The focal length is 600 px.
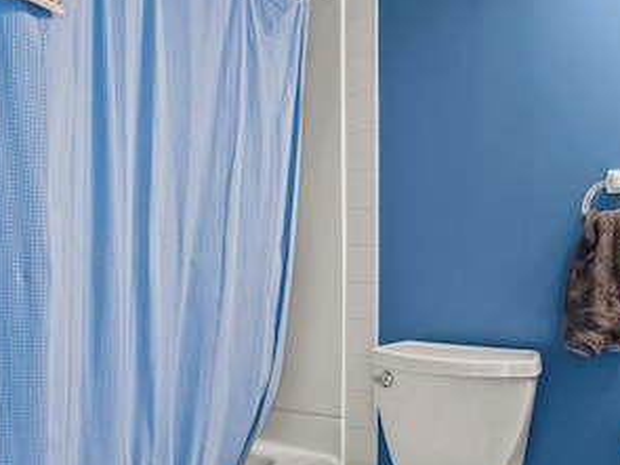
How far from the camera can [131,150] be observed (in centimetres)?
137

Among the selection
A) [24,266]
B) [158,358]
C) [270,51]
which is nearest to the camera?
[24,266]

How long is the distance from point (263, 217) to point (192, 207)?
24 centimetres

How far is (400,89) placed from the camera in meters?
1.72

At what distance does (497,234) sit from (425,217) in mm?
220

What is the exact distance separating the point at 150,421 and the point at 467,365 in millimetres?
713

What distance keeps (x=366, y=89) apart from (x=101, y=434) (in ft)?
3.60

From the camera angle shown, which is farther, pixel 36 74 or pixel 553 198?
pixel 553 198

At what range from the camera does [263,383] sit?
169 cm

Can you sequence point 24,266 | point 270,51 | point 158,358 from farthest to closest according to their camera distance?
point 270,51 > point 158,358 > point 24,266

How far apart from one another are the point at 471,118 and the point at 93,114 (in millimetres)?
889

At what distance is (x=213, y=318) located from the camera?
1557mm

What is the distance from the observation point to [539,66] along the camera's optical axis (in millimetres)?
1462

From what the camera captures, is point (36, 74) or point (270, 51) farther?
point (270, 51)

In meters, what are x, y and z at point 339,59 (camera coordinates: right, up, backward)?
(0.10, 0.51, -1.82)

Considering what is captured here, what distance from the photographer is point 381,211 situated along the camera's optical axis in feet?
5.81

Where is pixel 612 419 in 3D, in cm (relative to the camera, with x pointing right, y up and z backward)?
(74, -46, -136)

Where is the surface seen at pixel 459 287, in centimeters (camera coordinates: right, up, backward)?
(41, -15, -162)

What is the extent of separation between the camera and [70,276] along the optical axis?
1264 millimetres

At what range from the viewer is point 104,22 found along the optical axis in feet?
4.34

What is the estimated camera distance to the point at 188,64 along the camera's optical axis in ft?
4.91

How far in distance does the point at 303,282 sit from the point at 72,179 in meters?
0.80

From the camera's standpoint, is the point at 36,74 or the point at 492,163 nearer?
the point at 36,74
